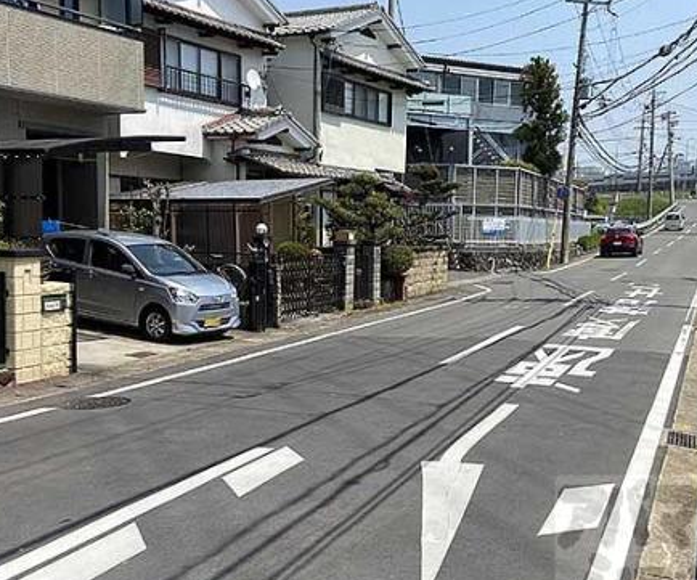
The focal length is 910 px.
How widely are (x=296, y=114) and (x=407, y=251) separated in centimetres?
881

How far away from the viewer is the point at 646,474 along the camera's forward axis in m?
7.40

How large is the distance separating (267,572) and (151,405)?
5100mm

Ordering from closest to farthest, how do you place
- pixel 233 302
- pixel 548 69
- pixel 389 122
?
pixel 233 302 → pixel 389 122 → pixel 548 69

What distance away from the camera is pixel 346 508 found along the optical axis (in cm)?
636

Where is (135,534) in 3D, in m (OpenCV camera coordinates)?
(-1.35, 1.55, 5.80)

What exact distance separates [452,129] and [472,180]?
14.8m

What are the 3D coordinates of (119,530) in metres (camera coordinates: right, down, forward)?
(-1.46, 1.54, 5.86)

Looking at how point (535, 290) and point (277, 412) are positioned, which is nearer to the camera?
point (277, 412)

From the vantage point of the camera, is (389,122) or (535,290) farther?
(389,122)

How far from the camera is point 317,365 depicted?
12930 millimetres

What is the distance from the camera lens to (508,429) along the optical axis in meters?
8.79

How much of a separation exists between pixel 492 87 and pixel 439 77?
426 cm

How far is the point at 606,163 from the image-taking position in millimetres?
53751

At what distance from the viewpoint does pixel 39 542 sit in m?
5.66

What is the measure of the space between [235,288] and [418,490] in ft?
34.9

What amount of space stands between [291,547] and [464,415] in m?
4.16

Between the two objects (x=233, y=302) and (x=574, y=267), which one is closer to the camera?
(x=233, y=302)

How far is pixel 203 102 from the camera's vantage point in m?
25.0

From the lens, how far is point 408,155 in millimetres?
53764

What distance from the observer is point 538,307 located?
21973 millimetres

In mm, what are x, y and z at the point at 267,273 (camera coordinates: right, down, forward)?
(-1547, -305, 17613)

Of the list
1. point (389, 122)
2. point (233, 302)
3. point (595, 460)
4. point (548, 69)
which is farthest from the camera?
point (548, 69)
